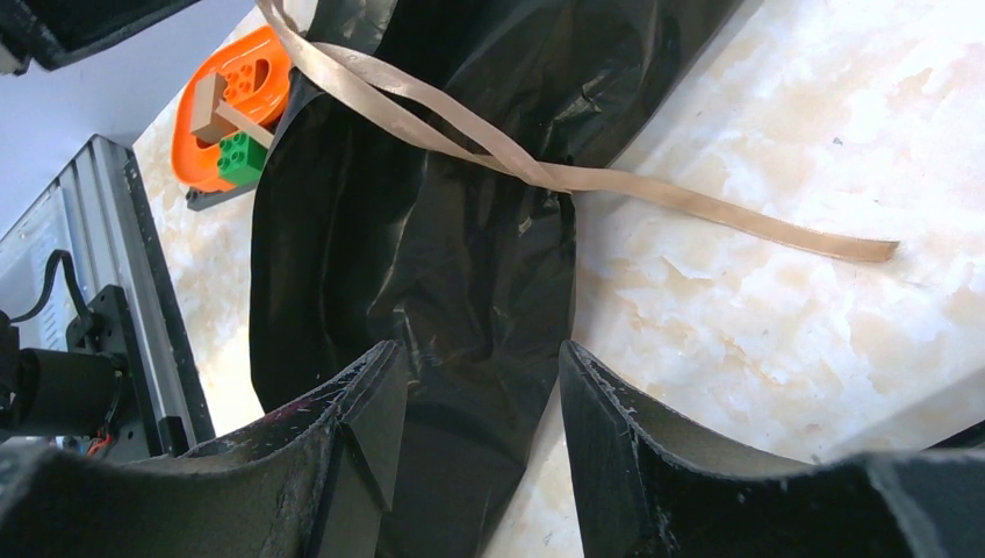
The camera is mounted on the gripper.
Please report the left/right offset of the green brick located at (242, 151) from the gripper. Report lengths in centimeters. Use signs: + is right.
-18.4
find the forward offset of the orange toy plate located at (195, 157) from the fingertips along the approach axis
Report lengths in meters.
0.258
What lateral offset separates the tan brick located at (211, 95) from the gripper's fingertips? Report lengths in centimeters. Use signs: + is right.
-21.8
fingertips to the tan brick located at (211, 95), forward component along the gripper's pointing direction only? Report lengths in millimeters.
287
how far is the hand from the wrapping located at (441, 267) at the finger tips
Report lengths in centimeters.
6.7
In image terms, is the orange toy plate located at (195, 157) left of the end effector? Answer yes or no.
yes
